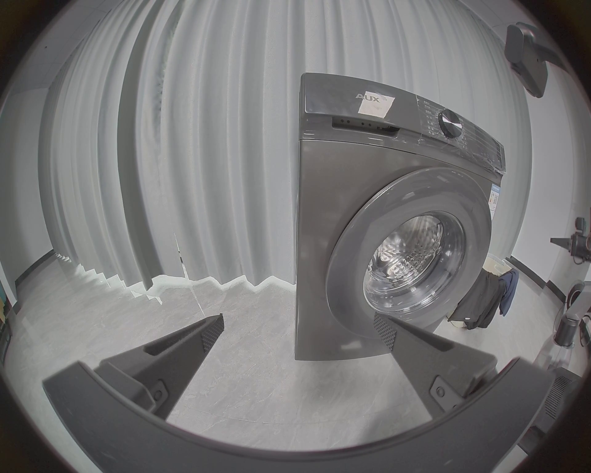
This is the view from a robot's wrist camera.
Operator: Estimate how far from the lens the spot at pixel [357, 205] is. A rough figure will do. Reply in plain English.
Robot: I'd estimate 282 millimeters.
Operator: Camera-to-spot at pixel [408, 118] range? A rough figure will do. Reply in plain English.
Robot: That's 202 millimeters.
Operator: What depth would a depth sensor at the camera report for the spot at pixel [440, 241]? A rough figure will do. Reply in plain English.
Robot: That's 368 millimeters.
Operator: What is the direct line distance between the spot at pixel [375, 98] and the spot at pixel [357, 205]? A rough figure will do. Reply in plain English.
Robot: Best guess: 194 millimeters.
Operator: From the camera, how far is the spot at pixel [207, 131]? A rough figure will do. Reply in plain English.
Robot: Roughly 628 millimeters.
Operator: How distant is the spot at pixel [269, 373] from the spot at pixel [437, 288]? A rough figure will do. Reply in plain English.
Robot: ~649 millimeters
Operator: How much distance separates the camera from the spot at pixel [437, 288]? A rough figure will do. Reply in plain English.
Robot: It's about 370 millimeters away.
